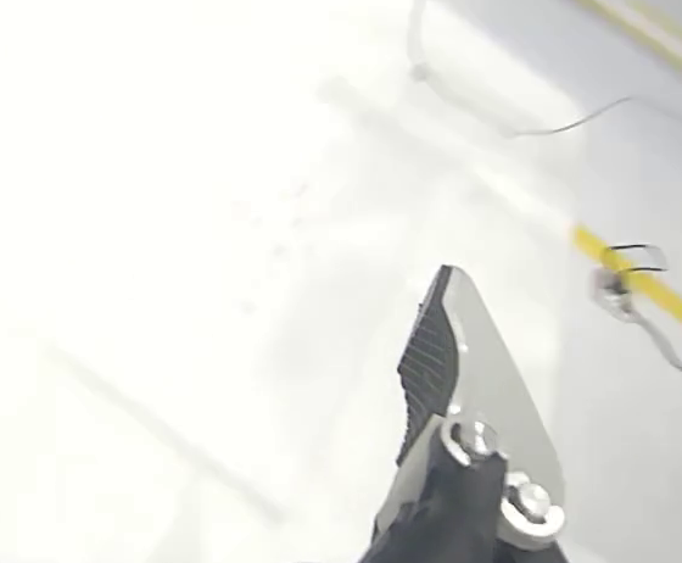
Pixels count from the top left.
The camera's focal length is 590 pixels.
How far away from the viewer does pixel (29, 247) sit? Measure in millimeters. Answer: about 287mm
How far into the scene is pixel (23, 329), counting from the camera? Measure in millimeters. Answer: about 266mm
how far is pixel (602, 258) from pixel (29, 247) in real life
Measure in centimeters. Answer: about 184.9cm
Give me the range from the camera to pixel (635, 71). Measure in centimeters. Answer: about 284.5cm
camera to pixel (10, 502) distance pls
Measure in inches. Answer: about 9.1in
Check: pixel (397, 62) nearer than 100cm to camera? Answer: yes
